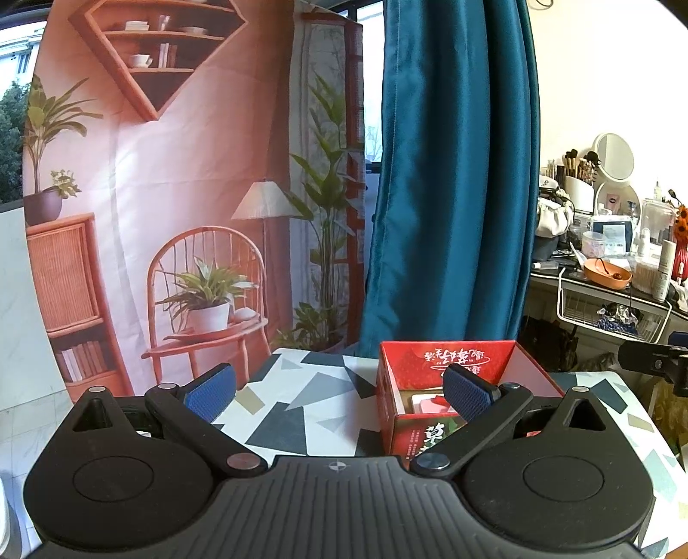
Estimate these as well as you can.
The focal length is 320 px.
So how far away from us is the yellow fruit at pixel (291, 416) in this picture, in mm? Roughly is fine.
This photo doesn't show any yellow fruit.
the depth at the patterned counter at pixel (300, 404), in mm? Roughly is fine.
Roughly 627 millimetres.
